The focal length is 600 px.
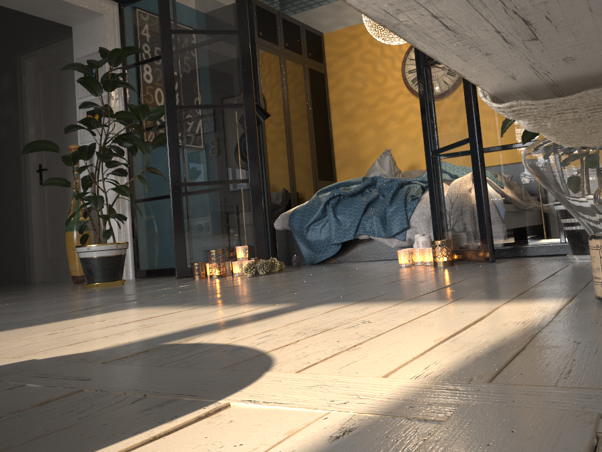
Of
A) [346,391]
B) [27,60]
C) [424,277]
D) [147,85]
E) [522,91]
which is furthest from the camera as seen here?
[27,60]

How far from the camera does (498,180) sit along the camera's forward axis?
135 inches

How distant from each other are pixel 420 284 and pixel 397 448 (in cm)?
174

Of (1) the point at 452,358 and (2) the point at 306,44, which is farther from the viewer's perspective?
(2) the point at 306,44

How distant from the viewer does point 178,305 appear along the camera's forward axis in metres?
2.34

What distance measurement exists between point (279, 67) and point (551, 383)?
5.65m

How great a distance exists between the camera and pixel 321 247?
4.53 metres

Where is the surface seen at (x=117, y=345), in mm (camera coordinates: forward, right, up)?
(1481, -447, -290)

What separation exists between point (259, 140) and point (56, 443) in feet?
16.9

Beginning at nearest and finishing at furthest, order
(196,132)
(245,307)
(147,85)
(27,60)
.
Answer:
(245,307) → (196,132) → (147,85) → (27,60)

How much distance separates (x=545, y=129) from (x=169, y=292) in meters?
2.48

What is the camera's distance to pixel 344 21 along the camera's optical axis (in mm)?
6875

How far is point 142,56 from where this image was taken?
194 inches

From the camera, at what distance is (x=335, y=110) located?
6973mm

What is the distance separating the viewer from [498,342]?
1.12 m

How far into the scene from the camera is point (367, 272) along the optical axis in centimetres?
331

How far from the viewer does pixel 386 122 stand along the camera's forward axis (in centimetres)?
664

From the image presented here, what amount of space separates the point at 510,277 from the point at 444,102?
4.64 ft

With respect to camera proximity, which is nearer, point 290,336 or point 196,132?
point 290,336

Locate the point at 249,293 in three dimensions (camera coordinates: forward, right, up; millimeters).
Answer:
(2602, -220, -291)

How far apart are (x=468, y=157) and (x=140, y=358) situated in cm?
235

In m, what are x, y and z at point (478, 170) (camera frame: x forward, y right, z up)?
(3.05, 0.92, 0.29)

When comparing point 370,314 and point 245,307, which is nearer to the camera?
point 370,314
